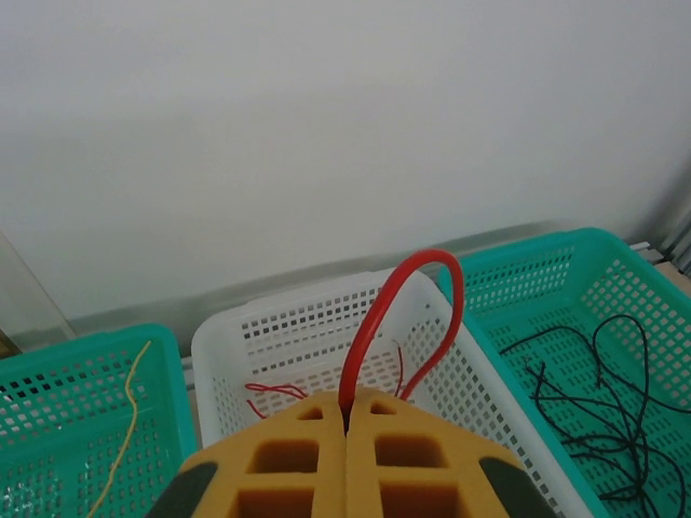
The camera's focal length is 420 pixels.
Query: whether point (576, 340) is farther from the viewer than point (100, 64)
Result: yes
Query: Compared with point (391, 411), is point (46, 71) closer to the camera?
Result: no
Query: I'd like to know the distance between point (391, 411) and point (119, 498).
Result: ~17.3 in
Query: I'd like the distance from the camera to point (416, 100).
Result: ~16.6 in
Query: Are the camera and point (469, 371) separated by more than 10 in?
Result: yes
